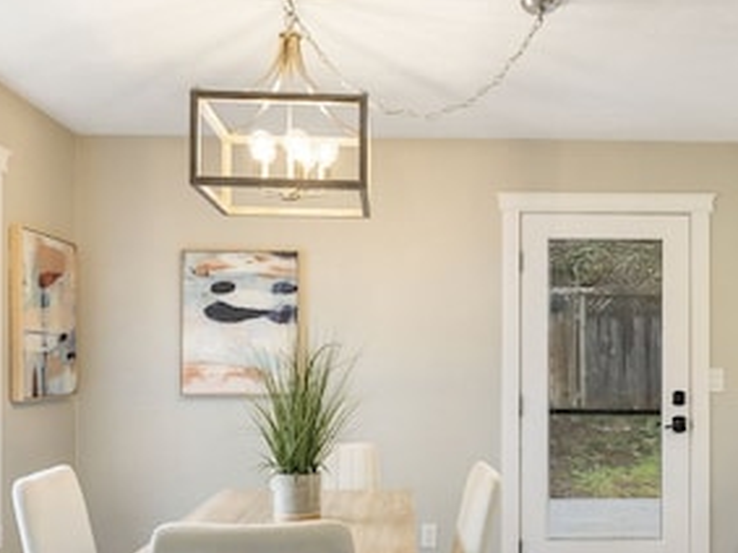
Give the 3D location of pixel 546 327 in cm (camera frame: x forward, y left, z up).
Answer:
(422, -91, -26)

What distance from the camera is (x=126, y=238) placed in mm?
4375

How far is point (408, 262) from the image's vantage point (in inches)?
169

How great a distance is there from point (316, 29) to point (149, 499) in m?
2.50

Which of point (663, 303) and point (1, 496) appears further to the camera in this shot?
point (663, 303)

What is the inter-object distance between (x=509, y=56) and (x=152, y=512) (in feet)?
9.11

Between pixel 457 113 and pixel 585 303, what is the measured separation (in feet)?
3.83

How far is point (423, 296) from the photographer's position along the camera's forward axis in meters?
4.26

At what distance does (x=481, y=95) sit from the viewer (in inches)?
143

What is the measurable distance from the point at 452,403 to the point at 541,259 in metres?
0.86

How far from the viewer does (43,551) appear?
235cm

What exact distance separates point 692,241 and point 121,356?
2.96 meters

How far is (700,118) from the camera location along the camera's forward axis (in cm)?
388

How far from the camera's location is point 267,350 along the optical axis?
4.27 m

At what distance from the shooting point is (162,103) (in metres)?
3.88

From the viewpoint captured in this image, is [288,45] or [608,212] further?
[608,212]

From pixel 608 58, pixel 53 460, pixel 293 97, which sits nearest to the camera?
pixel 293 97

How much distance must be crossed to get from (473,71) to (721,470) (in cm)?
239

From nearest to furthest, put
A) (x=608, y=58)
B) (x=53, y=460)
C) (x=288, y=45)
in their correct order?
1. (x=288, y=45)
2. (x=608, y=58)
3. (x=53, y=460)

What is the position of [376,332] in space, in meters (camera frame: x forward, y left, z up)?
(4.26, -0.05, -0.29)

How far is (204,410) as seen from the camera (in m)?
4.27

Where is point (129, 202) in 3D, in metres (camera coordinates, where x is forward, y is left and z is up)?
(4.40, 1.19, 0.36)
